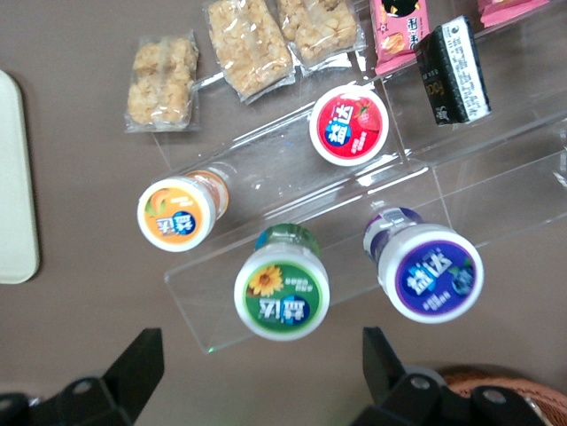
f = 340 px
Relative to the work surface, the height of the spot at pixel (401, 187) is 144 millimetres.
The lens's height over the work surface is 415 millimetres.
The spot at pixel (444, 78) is 138 millimetres above the work surface.
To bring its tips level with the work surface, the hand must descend 273 millimetres.
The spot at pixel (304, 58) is 50 millimetres above the work surface.
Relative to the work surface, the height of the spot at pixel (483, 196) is 0 millimetres.
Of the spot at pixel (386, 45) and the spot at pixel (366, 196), the spot at pixel (386, 45) is lower.
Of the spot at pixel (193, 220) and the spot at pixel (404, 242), the spot at pixel (404, 242) is higher.
